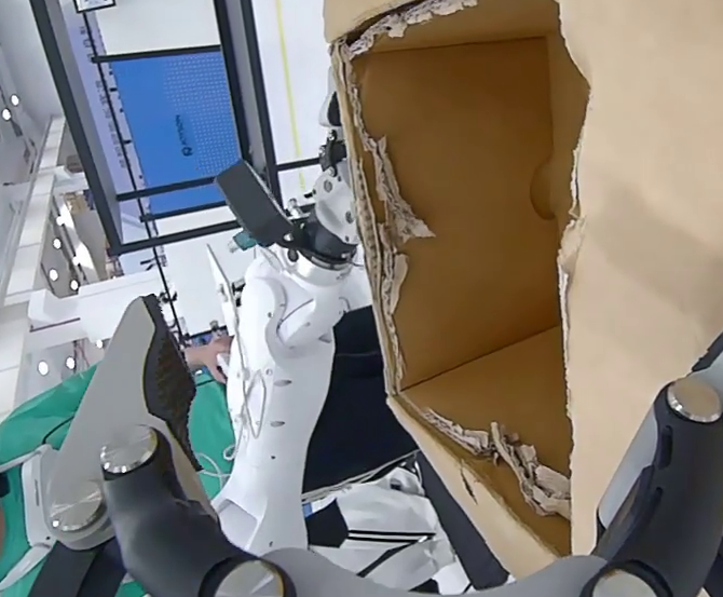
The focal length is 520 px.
Is point (508, 103) more than 50 centimetres from where the picture was taken? no
How far from the camera would you say point (464, 232) is? Point (464, 232) lies at roughly 33.9 centimetres from the camera.
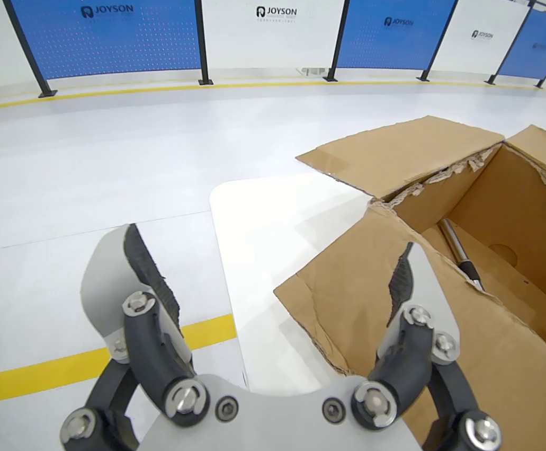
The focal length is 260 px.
Is point (404, 81) more than 210 centimetres from where the picture was taken? yes
How far from the camera would you say point (523, 15) is? Point (523, 15) lies at roughly 300.7 centimetres from the camera.
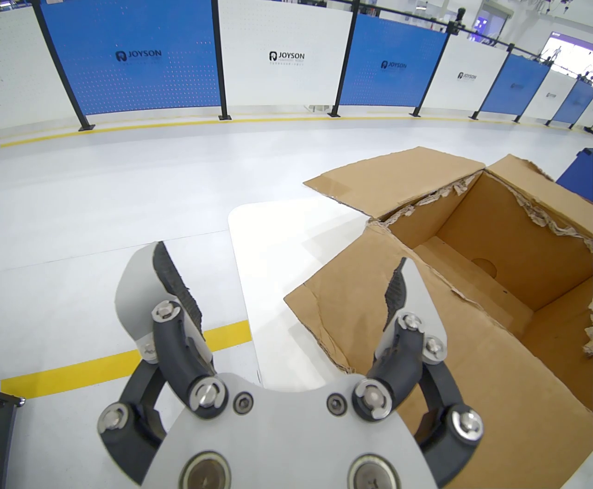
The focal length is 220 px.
Is point (444, 99) more than 600 centimetres from where the picture was taken? no
How far from the camera would you say point (177, 304) is? Point (177, 304) lies at roughly 8.2 centimetres from the camera.
